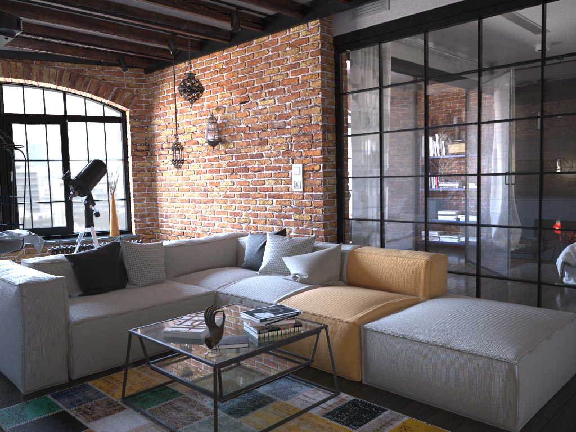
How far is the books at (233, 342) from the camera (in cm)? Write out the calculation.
Edge pixels: (217, 343), (249, 341)
True size ≈ 15.2 cm
Size in the image = √((249 − 217)² + (343 − 341)²) = 32 px
Focal length ≈ 500 px
Depth = focal length × true size ÷ size in the image = 500 × 15.2 ÷ 32 = 237.5 cm
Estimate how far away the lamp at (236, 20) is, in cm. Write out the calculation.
Edge pixels: (232, 11), (236, 32)
True size ≈ 18.3 cm
Size in the image = √((236 − 232)² + (32 − 11)²) = 21 px
Depth = focal length × true size ÷ size in the image = 500 × 18.3 ÷ 21 = 435.7 cm
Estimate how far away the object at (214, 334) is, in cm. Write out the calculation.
Edge pixels: (212, 305), (214, 357)
True size ≈ 23.5 cm
Size in the image = √((214 − 212)² + (357 − 305)²) = 52 px
Depth = focal length × true size ÷ size in the image = 500 × 23.5 ÷ 52 = 226.0 cm
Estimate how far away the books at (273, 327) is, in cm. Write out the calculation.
Edge pixels: (244, 327), (302, 325)
True size ≈ 30.4 cm
Size in the image = √((302 − 244)² + (327 − 325)²) = 58 px
Depth = focal length × true size ÷ size in the image = 500 × 30.4 ÷ 58 = 262.1 cm
